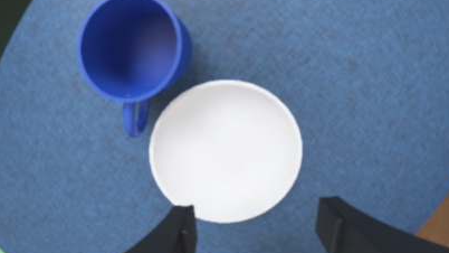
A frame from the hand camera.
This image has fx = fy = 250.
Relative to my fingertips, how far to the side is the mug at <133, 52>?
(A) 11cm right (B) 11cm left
B
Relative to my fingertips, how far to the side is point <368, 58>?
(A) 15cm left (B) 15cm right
B
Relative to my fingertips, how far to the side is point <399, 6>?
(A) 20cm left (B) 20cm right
B
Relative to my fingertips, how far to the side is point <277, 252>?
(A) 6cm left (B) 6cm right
B
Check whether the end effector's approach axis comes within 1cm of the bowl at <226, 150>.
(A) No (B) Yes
A
